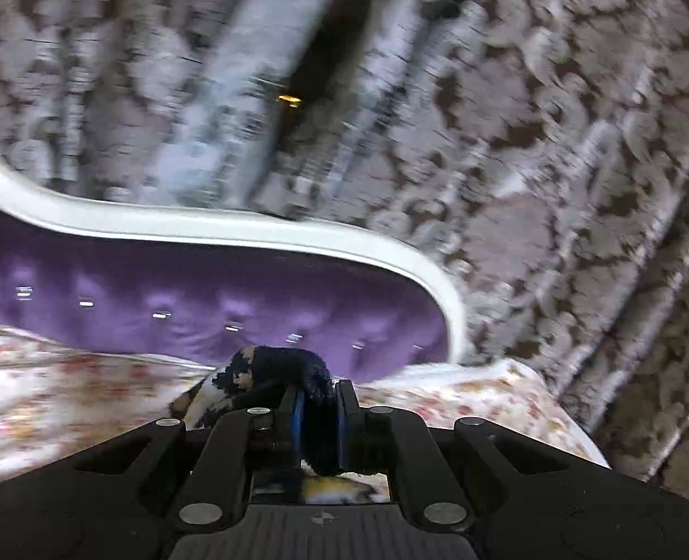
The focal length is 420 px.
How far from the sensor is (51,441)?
29.2 centimetres

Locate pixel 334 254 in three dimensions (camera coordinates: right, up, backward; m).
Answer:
(-0.012, 0.033, -0.536)

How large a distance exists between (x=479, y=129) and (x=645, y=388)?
22.99 inches

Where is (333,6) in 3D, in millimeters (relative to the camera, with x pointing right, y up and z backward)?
(-8, 281, -359)

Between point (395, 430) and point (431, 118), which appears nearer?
point (395, 430)

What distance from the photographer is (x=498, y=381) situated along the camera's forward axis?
26.91 inches

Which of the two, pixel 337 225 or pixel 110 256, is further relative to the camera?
pixel 337 225

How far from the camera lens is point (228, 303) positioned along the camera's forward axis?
486 mm

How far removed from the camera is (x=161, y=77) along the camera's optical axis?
373 millimetres

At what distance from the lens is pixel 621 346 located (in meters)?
0.642

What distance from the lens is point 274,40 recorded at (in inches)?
14.27

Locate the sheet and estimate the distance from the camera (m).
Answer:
(21, 399), 0.313 m

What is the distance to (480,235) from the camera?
23.59 inches

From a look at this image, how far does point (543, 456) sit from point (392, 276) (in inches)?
19.68

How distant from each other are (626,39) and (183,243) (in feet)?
2.167

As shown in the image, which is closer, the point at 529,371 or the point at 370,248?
the point at 370,248

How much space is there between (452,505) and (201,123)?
431mm

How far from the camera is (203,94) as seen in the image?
383 mm
